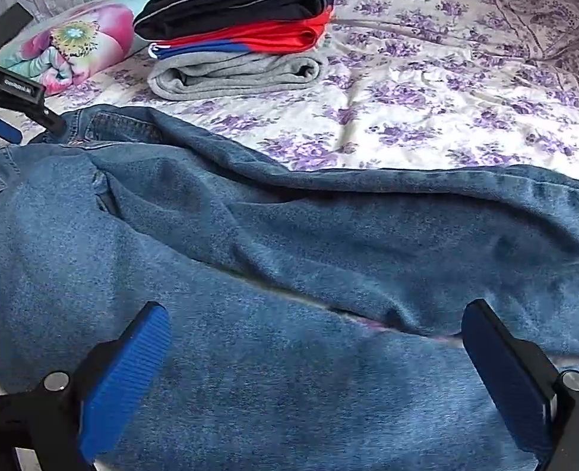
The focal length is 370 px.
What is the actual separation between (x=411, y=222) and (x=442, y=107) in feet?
0.829

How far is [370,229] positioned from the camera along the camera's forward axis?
18.2cm

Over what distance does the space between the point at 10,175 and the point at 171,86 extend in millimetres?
250

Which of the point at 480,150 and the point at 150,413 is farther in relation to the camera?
the point at 480,150

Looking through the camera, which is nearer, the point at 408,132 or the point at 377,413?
the point at 377,413

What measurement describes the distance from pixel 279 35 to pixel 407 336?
15.01 inches

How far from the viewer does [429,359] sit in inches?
5.33

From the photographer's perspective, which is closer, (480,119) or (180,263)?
(180,263)

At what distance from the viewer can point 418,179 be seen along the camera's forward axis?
0.552ft

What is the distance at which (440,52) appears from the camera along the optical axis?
0.481 metres

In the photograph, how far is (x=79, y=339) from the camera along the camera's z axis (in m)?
0.139

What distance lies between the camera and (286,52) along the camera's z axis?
1.312ft

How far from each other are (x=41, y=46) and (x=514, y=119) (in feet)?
2.355

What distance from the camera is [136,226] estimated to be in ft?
0.663

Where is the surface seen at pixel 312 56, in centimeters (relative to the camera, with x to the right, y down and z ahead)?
(2.5, -21.3, 40.0)

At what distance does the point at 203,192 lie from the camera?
0.204m

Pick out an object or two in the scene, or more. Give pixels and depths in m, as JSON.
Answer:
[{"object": "floral bedsheet", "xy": [464, 94], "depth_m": 0.383}, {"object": "blue jeans", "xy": [315, 261], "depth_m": 0.188}]

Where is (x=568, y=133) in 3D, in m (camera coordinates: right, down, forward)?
(0.305, -0.106, 0.303)
